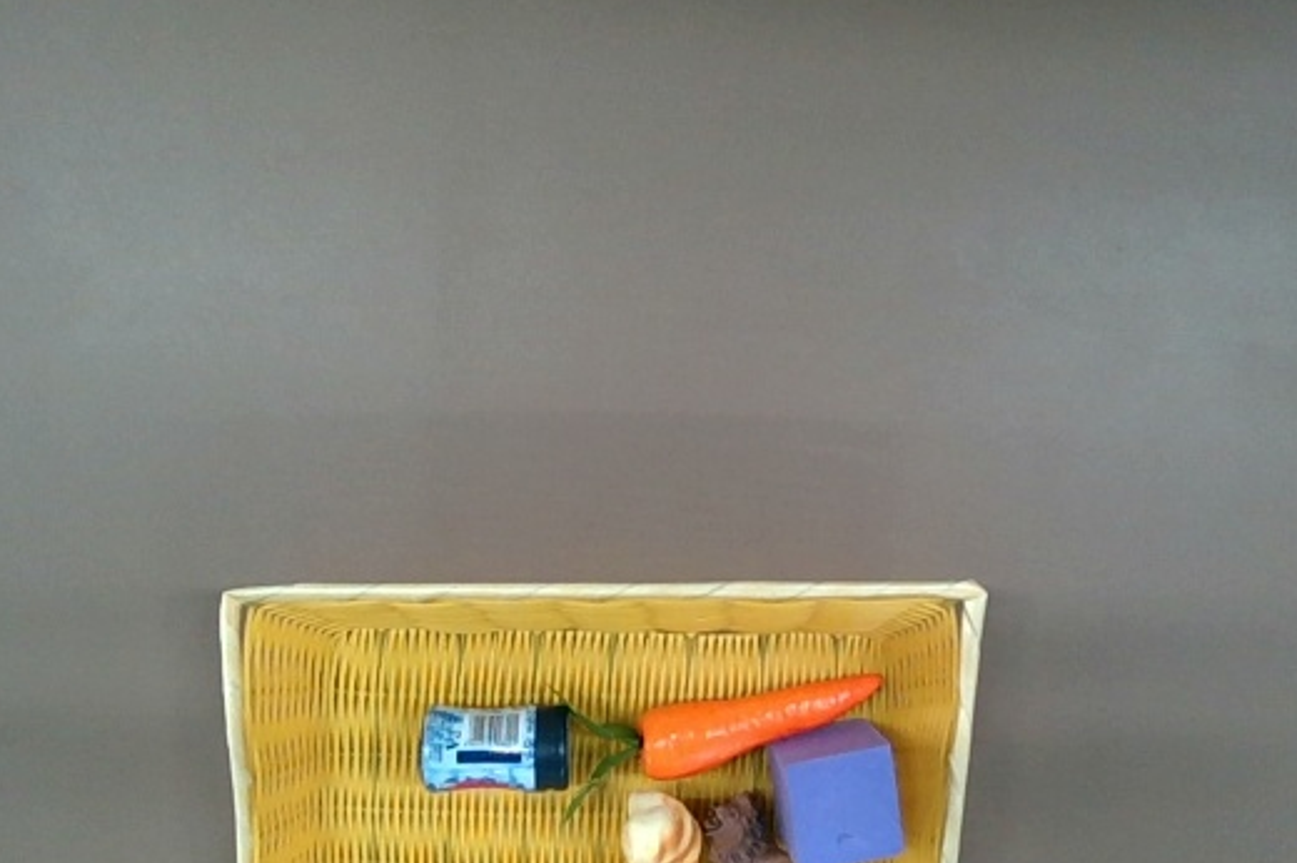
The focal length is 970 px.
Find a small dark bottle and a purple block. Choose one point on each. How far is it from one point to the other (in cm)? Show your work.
Small dark bottle: pixel (492, 747), depth ≈ 51.5 cm
Purple block: pixel (839, 799), depth ≈ 50.9 cm
Gap in the image plane ≈ 18.6 cm
Depth gap = 51.5 − 50.9 = 0.6 cm
Distance = √(gap in the image plane² + depth gap²) = √(18.6² + 0.6²) = 18.6 cm
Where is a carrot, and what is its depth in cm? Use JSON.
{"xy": [756, 722], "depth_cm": 53.6}
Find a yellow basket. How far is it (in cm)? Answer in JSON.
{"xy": [270, 722], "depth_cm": 51.5}
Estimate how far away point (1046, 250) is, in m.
0.530
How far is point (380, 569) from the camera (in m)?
0.544
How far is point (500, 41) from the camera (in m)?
0.502
